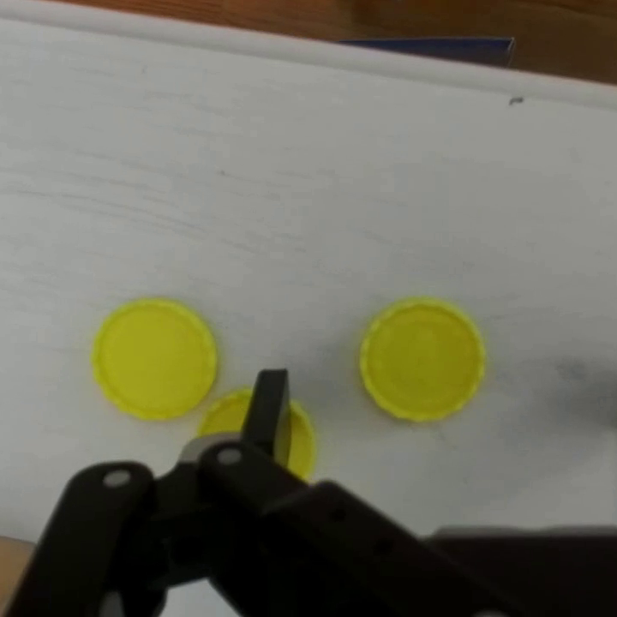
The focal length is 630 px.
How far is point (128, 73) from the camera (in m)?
0.153
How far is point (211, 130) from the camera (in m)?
0.155
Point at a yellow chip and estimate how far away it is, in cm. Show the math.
Location: (423, 359)
Endpoints: (359, 359), (485, 359)
Size in pixels = 485 - 359 = 126 px
Physical size ≈ 3.2 cm
Depth = focal length × physical size / size in pixels = 630 × 3.2 / 126 = 16.0 cm
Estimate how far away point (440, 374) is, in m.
0.161
